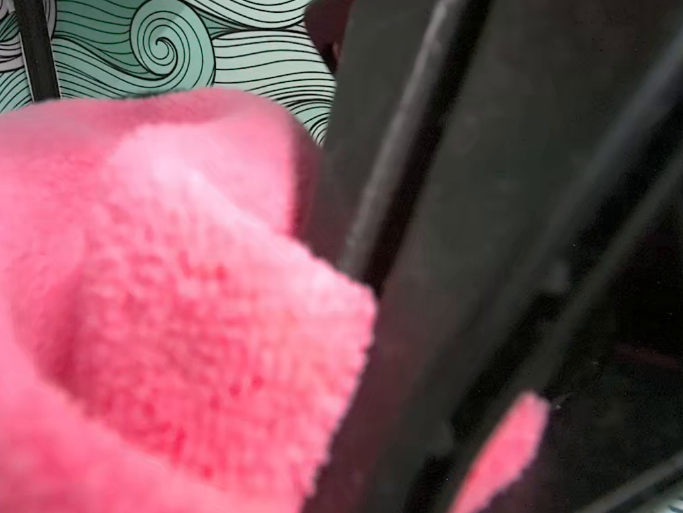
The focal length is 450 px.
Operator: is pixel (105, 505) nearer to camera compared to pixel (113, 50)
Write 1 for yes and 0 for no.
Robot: 1
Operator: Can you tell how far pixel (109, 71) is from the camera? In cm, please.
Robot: 69.4 cm
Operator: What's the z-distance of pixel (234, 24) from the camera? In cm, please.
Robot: 63.0 cm
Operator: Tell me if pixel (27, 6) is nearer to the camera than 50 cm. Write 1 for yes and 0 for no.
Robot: 0
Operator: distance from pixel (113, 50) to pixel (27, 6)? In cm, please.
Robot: 13.7 cm
